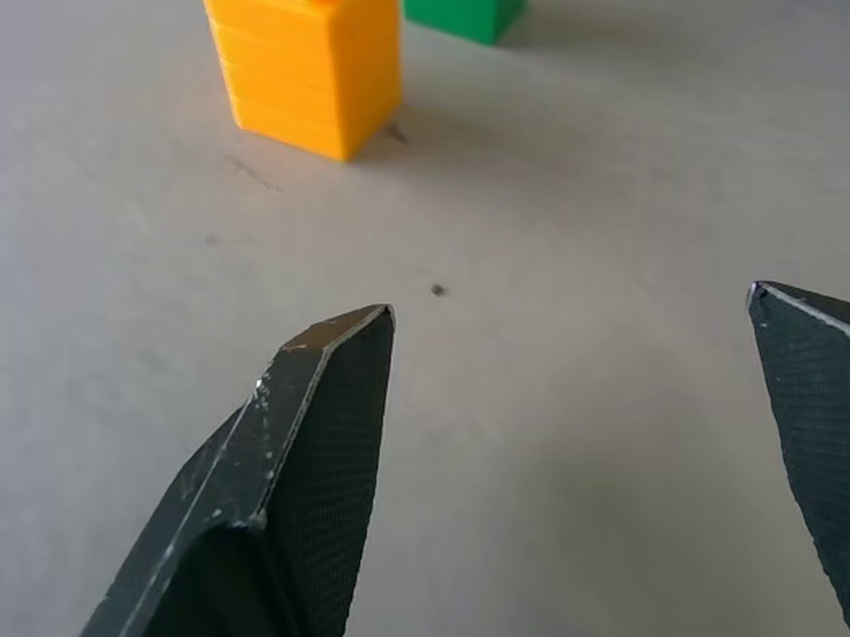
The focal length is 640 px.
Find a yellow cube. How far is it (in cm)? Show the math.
Location: (302, 33)
Endpoints: (213, 39), (397, 35)
Size in pixels = sqrt((397 - 213)^2 + (39 - 35)^2) = 184 px
Physical size: about 4.5 cm
Distance = focal length * physical size / size in pixels = 640 * 4.5 / 184 = 15.7 cm
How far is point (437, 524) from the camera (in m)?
0.106
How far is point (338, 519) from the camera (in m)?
0.073
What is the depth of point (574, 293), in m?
0.147
